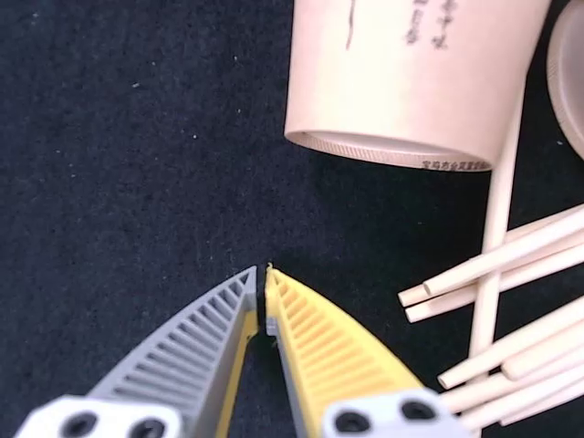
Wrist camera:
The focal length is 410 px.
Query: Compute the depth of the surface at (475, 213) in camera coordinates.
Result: 15.4 cm
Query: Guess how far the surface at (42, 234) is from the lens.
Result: 16.8 cm
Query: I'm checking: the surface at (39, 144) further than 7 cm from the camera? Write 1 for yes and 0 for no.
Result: 1
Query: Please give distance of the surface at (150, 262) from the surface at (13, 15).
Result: 12.4 cm
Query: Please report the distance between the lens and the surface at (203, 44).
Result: 17.1 cm
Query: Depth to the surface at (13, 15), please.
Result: 17.7 cm
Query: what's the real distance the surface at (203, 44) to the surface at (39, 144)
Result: 8.0 cm
